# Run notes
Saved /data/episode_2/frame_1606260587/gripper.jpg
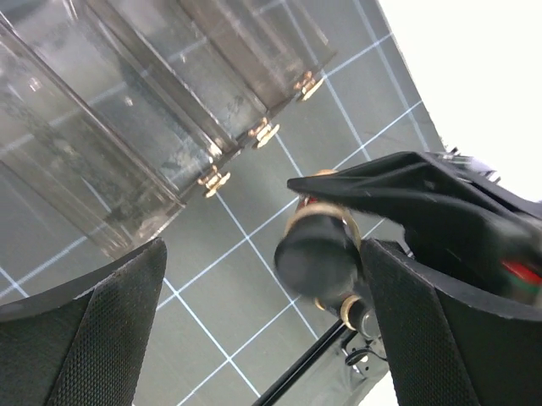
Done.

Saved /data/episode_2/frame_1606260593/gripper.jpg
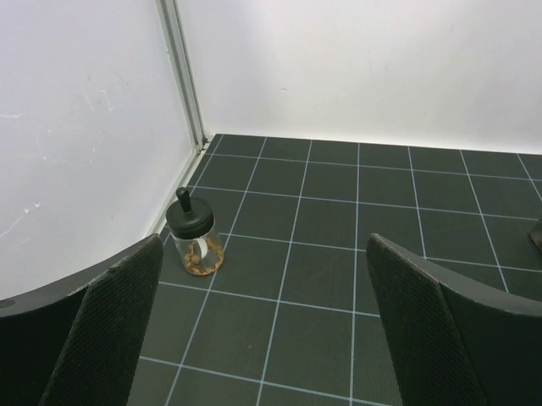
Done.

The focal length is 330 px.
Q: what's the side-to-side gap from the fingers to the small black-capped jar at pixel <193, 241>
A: left 10.1 cm
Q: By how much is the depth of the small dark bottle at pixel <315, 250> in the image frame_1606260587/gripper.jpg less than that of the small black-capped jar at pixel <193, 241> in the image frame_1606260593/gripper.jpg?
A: 29.8 cm
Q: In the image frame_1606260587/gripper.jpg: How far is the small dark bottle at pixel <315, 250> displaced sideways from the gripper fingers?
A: right 2.3 cm
